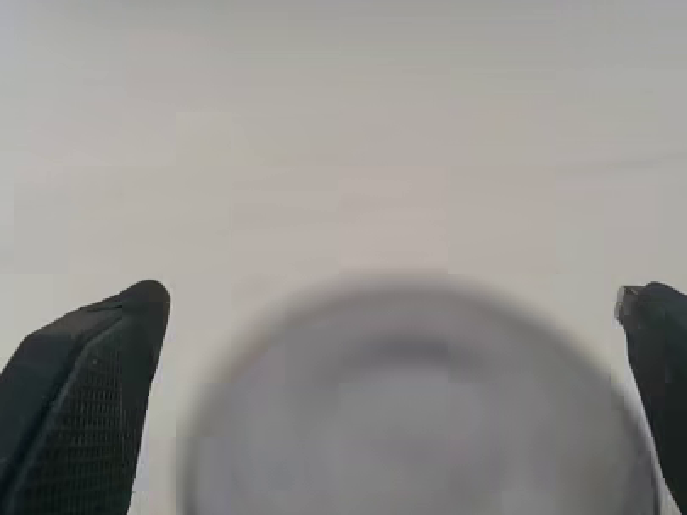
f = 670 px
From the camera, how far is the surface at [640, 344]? about 3.7 inches
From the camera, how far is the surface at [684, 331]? about 3.2 inches
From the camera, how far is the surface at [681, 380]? about 3.2 inches
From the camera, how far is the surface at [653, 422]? about 3.5 inches
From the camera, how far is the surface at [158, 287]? about 4.0 inches
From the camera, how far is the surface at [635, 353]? about 3.7 inches
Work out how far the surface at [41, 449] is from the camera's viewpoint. about 2.4 inches
